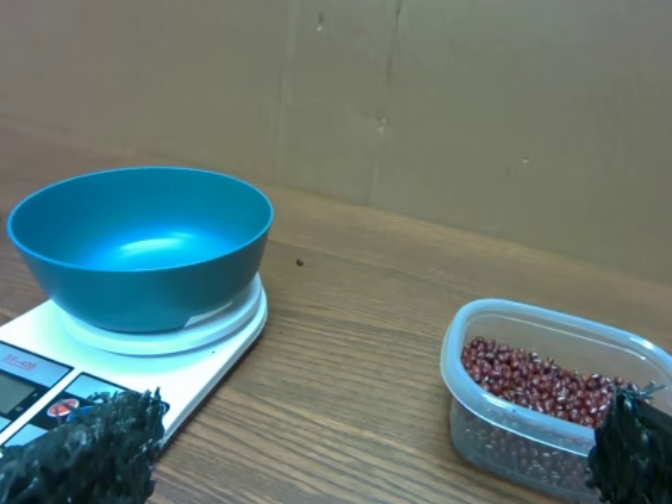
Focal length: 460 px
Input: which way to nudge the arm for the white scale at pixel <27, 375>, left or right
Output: Left.
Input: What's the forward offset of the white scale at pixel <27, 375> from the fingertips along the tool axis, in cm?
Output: 15.0 cm.
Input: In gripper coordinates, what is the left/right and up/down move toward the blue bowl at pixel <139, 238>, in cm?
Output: 21.2 cm left and 8.1 cm down.
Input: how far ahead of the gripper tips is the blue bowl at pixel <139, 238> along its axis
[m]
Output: 0.282 m.
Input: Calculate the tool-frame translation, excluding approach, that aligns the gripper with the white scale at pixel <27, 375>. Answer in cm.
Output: 22.5 cm left and 11.7 cm down.
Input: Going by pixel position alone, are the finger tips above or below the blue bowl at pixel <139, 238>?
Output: Below.
